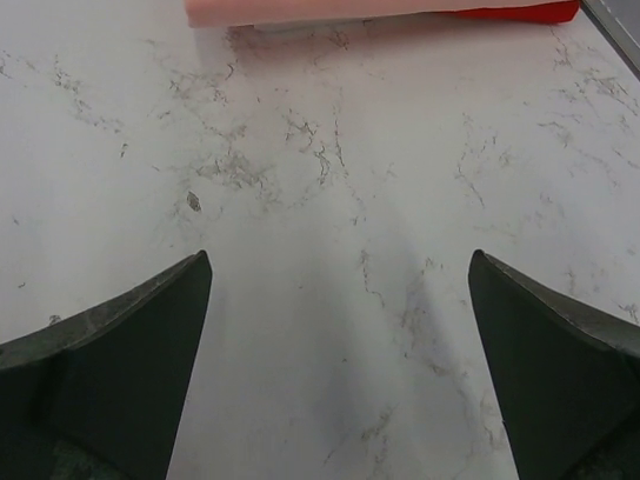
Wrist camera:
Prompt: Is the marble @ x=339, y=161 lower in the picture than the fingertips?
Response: no

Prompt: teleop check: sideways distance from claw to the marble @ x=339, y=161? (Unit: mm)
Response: left 2

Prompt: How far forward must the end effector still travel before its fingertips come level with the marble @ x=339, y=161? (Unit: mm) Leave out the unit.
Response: 96

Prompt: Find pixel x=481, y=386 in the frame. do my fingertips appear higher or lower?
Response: higher

